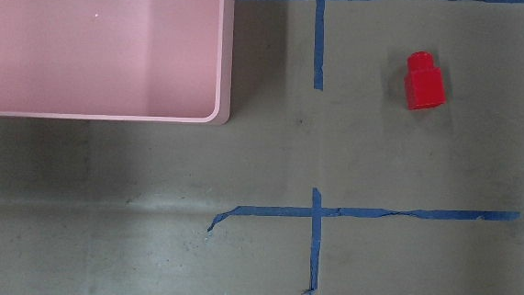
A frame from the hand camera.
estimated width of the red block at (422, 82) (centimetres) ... 3.7
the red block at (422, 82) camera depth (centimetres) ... 43.6
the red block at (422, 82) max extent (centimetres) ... 6.3
